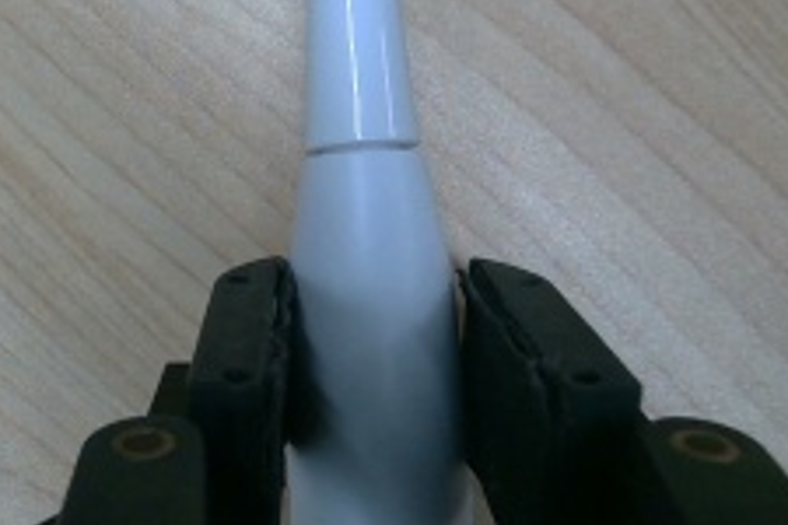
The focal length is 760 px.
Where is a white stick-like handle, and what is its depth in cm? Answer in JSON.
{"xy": [379, 505], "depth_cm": 8.6}
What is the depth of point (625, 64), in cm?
11.1
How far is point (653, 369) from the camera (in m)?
0.113
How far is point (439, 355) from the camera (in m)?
0.088
